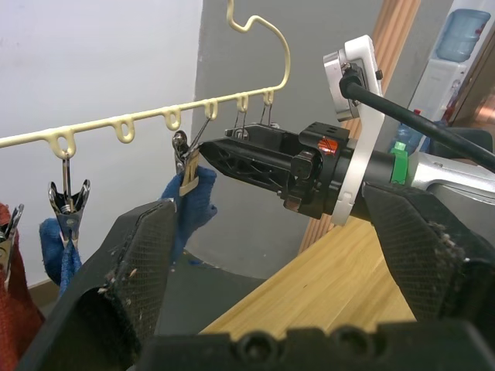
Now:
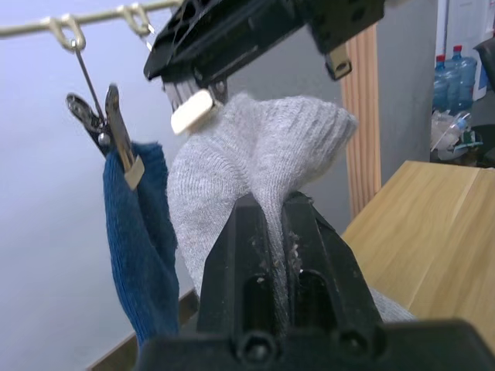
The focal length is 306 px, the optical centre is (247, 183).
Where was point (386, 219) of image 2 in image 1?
[331, 253]
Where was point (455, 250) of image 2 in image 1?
[370, 290]
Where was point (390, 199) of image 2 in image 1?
[337, 237]
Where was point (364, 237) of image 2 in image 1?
[314, 262]
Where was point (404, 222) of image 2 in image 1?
[343, 259]
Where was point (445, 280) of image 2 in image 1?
[360, 309]
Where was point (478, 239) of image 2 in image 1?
[387, 286]
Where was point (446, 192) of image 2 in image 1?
[377, 244]
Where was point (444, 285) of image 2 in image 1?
[358, 312]
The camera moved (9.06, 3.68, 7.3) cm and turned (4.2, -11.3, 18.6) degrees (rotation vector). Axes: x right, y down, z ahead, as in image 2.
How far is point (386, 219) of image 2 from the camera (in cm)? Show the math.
Match in image 1: (331, 253)
Lens distortion: small
With the camera's turn undone = (331, 253) rotated by (-4.2, 11.3, -18.6) degrees = (426, 240)
Disparity in x = 426 - 386 = 40 px
Pixels from centre = 426 - 247 = 179 px
Depth = (focal length × move right - pixels from centre × move ahead) / disparity = (306 × 9.06 - 179 × 7.3) / 40 = (2772.36 - 1306.7) / 40 = 1465.66 / 40 = 36.6 cm
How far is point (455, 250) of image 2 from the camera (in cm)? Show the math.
Match in image 1: (370, 290)
Lens distortion: small
With the camera's turn undone = (370, 290) rotated by (-4.2, 11.3, -18.6) degrees = (488, 268)
Disparity in x = 488 - 455 = 33 px
Pixels from centre = 488 - 247 = 241 px
Depth = (focal length × move right - pixels from centre × move ahead) / disparity = (306 × 9.06 - 241 × 7.3) / 33 = (2772.36 - 1759.3) / 33 = 1013.06 / 33 = 30.7 cm
